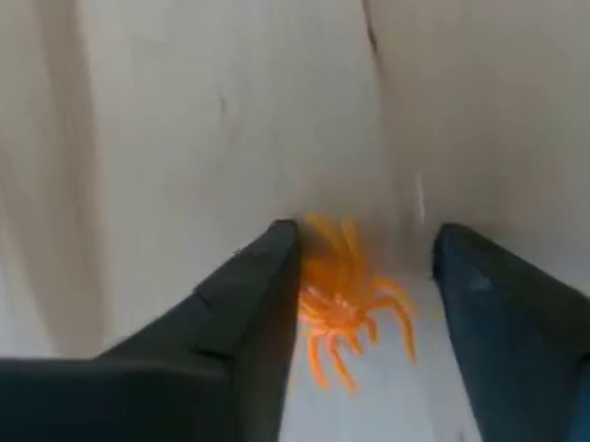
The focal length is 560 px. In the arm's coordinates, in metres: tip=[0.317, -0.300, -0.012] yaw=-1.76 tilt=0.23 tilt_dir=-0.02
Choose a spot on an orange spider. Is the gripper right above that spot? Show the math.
Orange spider: at (343, 290)
Spot straight below the gripper: (377, 252)
Offset right in the picture ≈ -0.007 m
Offset up in the picture ≈ -0.005 m
Picture right, in the arm's axes = (cos(yaw), sin(yaw)) = (cos(-1.76), sin(-1.76)) = (-0.188, -0.982)
Picture up, in the arm's axes = (-sin(yaw), cos(yaw)) = (0.982, -0.188)
Move = offset right × picture right + offset up × picture up = -0.007 × (-0.188, -0.982) + (-0.005) × (0.982, -0.188) = (-0.004, 0.008) m
Target = tip + move = (0.317, -0.300) + (-0.004, 0.008) = (0.313, -0.292) m
Distance to move = √((-0.004)² + 0.008²) = 0.009 m
Lined up (within 0.02 m)? 0.009 < 0.02, so yes
